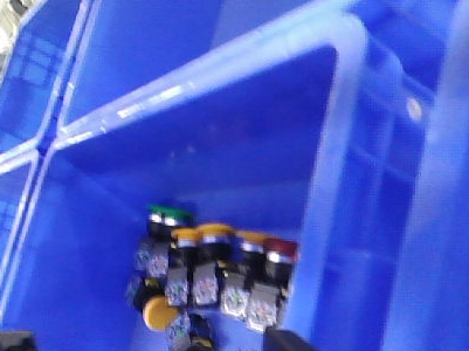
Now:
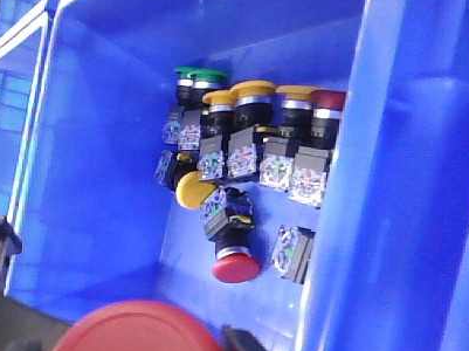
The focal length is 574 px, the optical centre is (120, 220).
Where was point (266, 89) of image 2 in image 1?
[226, 232]
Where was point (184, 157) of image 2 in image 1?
[152, 283]
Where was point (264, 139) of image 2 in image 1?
[225, 274]
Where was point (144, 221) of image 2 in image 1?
[111, 340]
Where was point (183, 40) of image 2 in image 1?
[156, 184]
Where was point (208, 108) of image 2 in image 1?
[176, 242]
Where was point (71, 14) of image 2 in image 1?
[61, 155]
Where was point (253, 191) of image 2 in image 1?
[213, 318]
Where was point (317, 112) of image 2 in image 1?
[269, 256]
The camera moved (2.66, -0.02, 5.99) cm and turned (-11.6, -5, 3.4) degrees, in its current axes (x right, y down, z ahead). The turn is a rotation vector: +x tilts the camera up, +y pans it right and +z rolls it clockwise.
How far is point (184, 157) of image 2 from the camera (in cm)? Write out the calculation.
Match in image 1: (152, 283)
Lens distortion: small
Corrected for the turn = (152, 283) rotated by (11.6, 5, -3.4) degrees = (203, 163)
Shift in x = 203 − 184 = 19 px
Pixels from centre = 203 − 120 = 83 px
Depth = (focal length × move right − pixels from centre × move ahead) / shift = (574 × 2.66 − 83 × 5.99) / 19 = (1526.84 − 497.17) / 19 = 1029.67 / 19 = 54.2 cm
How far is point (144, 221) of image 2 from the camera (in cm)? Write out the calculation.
Match in image 1: (111, 340)
Lens distortion: small
Corrected for the turn = (111, 340) rotated by (11.6, 5, -3.4) degrees = (165, 221)
Shift in x = 165 − 144 = 21 px
Pixels from centre = 165 − 120 = 45 px
Depth = (focal length × move right − pixels from centre × move ahead) / shift = (574 × 2.66 − 45 × 5.99) / 21 = (1526.84 − 269.55) / 21 = 1257.29 / 21 = 59.9 cm
